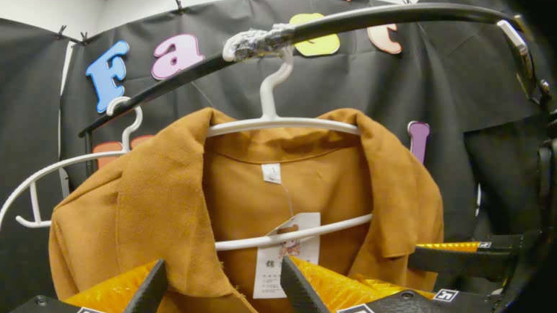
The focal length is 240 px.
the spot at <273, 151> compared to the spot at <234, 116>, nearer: spot at <273, 151>
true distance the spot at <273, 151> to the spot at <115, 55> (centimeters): 92.6
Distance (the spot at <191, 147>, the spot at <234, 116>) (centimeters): 60.9
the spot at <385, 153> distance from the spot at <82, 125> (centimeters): 96.5
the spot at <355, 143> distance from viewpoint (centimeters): 18.4
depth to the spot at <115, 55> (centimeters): 68.4
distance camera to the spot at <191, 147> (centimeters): 13.0
